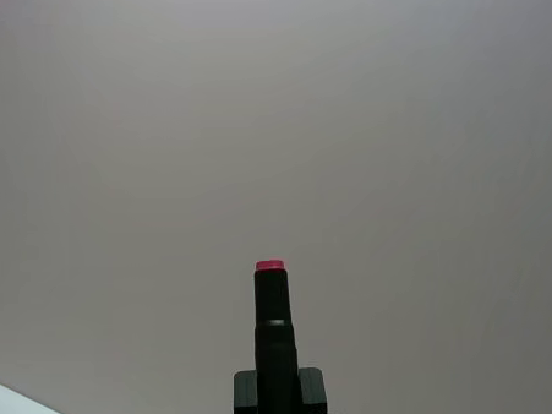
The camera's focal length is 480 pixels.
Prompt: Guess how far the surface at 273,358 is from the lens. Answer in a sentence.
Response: Measured from the camera, the surface at 273,358 is 6.6 inches away.

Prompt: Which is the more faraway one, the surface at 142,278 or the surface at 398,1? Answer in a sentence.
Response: In this photo, of the surface at 142,278 and the surface at 398,1, the more distant one is the surface at 142,278.

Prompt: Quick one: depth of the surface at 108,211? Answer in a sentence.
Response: The camera is separated from the surface at 108,211 by 24.2 inches.

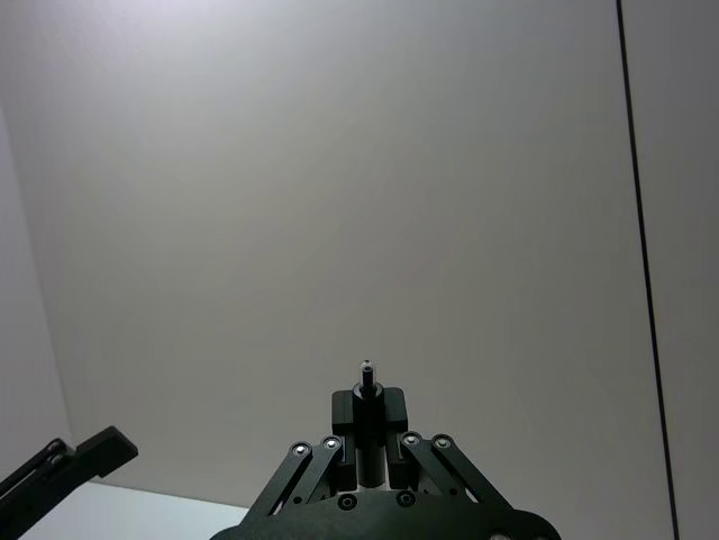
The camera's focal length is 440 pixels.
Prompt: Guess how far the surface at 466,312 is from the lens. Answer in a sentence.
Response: Measured from the camera, the surface at 466,312 is 19.7 inches away.

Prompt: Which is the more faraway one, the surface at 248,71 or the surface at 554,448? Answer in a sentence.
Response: In this photo, of the surface at 248,71 and the surface at 554,448, the more distant one is the surface at 248,71.

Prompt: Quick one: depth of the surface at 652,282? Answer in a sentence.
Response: The camera is separated from the surface at 652,282 by 16.5 inches.

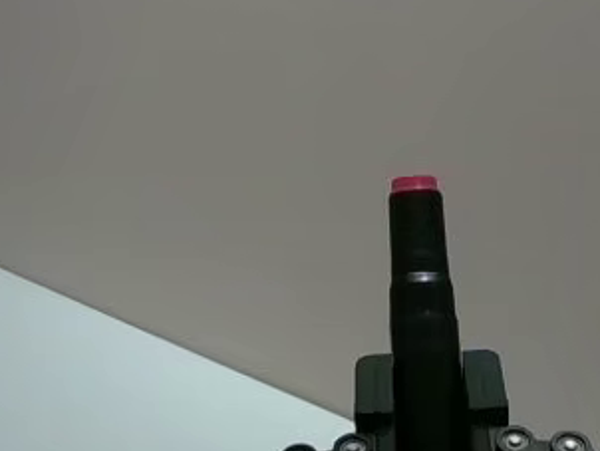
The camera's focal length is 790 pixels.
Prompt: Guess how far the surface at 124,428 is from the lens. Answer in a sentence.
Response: Measured from the camera, the surface at 124,428 is 21.1 inches away.

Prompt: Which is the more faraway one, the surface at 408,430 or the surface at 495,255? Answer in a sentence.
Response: In this photo, of the surface at 408,430 and the surface at 495,255, the more distant one is the surface at 495,255.

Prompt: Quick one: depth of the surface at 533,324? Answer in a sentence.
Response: The camera is separated from the surface at 533,324 by 18.1 inches.

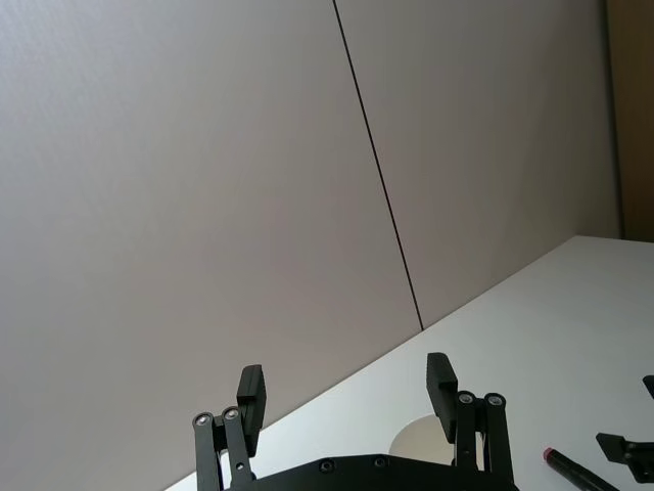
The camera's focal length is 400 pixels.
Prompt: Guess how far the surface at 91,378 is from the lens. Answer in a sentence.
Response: Measured from the camera, the surface at 91,378 is 18.1 inches away.

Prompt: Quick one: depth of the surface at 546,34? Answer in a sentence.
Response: The camera is separated from the surface at 546,34 by 28.7 inches.

